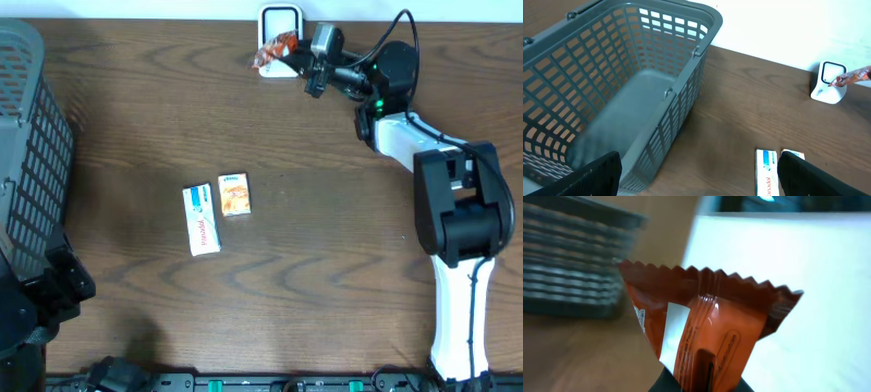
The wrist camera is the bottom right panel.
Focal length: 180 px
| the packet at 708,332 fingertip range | 3.4 centimetres. |
